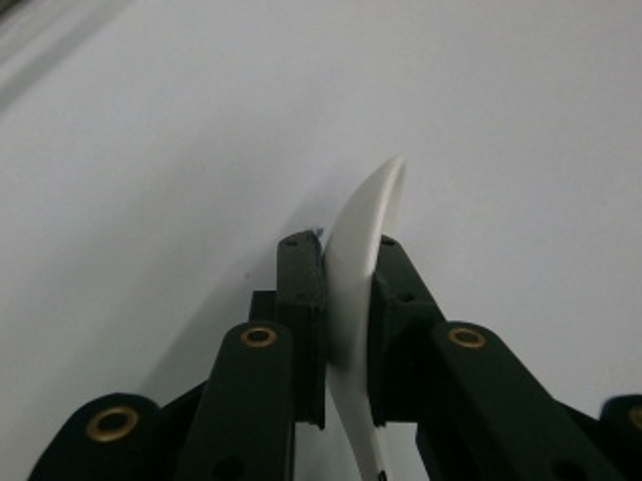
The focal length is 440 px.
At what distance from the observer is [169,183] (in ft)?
0.47

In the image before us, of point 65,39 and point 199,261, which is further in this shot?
point 65,39

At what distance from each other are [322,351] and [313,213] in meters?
0.07

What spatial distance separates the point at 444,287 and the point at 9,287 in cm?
13.5

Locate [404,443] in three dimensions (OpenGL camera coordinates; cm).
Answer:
(1.9, -4.7, -10.0)

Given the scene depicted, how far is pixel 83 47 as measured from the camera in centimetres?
16.0

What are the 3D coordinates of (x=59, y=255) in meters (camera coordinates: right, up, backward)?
(-0.081, -0.005, -0.130)

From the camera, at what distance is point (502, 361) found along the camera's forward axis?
0.220 feet

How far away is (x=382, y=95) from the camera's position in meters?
0.17

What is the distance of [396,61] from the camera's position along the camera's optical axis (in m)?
0.18

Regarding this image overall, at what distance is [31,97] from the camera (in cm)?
15.0

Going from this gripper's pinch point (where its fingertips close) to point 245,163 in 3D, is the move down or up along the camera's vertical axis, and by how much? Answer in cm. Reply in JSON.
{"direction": "up", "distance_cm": 3.4}

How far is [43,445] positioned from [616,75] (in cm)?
24.7

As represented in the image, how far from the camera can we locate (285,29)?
17.6cm

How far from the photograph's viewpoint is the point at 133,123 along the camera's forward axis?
0.15 meters

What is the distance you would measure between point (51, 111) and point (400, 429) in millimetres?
153

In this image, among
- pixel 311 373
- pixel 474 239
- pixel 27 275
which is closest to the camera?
pixel 311 373

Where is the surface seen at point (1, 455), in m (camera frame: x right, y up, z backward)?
(-0.084, -0.057, -0.109)

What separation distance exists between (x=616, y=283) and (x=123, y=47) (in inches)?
7.80

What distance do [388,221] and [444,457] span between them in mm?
87

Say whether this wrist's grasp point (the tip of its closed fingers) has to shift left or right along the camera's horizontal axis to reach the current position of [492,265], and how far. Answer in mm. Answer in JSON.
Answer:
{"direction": "right", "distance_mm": 54}

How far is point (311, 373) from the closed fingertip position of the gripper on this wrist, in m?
0.04

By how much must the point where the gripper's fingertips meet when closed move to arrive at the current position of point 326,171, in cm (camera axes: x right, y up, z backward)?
(-0.2, 3.2, -4.0)

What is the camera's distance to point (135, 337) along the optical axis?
0.12 m

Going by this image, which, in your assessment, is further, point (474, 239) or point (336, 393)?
point (474, 239)

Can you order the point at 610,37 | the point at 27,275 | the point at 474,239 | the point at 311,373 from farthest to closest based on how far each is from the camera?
the point at 610,37
the point at 474,239
the point at 27,275
the point at 311,373

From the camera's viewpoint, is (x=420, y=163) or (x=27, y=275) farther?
(x=420, y=163)
